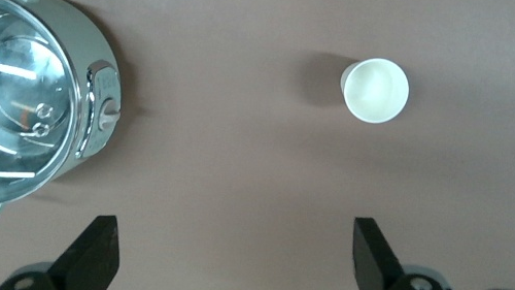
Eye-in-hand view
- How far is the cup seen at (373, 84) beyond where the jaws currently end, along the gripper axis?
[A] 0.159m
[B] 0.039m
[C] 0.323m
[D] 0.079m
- C
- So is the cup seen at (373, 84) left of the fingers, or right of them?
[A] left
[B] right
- B
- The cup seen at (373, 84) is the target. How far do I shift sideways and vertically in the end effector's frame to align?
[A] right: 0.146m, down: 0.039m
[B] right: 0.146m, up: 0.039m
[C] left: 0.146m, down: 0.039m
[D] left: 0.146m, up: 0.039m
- B
